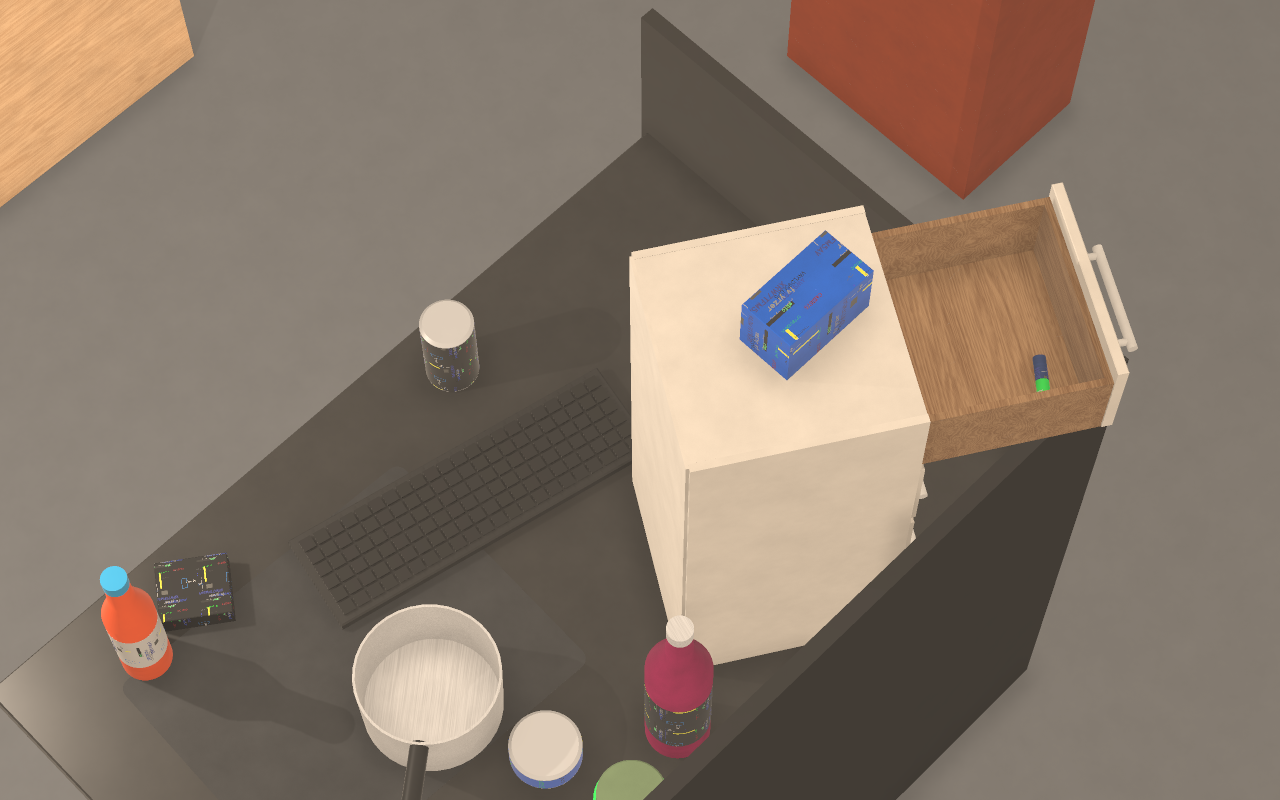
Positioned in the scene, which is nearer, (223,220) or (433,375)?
(433,375)

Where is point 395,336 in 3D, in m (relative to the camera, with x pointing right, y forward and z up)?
(-0.363, 4.150, 0.094)

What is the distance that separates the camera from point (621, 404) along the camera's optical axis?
11.159 ft

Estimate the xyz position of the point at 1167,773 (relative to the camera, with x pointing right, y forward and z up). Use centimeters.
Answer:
(72.5, 383.8, -51.4)

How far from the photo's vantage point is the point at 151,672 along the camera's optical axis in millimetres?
3239

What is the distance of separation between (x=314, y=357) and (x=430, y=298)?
0.196 metres

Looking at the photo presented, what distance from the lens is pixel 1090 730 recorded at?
12.685ft

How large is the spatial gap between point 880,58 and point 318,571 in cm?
132.8

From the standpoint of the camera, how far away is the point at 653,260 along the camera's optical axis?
2.885m

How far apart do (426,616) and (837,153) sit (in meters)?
1.360

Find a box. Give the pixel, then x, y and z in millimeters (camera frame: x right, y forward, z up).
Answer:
(806, 305), at (166, 2775, 94)

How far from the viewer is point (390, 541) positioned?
3.320 metres

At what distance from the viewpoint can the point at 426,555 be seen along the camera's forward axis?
10.854ft

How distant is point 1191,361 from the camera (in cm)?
412.6

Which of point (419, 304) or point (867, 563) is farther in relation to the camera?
point (419, 304)

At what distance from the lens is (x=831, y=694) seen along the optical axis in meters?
3.080

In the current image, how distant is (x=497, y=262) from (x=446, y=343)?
0.223 meters

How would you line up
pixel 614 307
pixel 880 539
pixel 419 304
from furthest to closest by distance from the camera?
pixel 419 304 > pixel 614 307 > pixel 880 539
